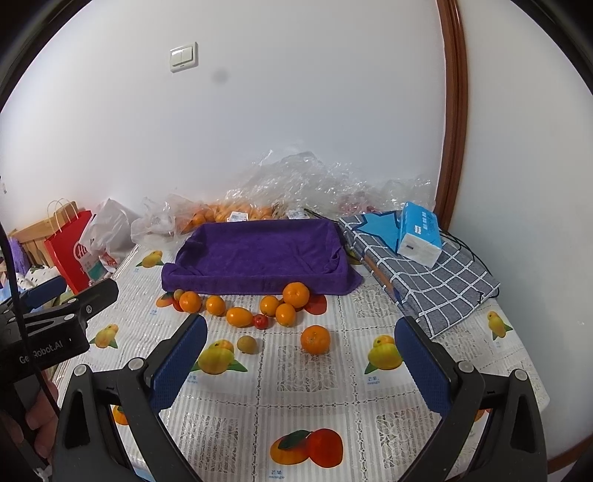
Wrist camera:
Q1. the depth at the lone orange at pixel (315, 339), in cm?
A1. about 29.4 cm

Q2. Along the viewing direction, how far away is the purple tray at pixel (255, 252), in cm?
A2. about 50.1 cm

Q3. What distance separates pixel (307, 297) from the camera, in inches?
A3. about 14.3 in

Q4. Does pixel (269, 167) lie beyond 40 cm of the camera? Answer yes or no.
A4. yes

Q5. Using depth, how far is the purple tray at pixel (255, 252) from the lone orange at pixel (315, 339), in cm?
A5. about 26.6 cm

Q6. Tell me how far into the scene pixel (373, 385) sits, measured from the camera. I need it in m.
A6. about 0.254 m

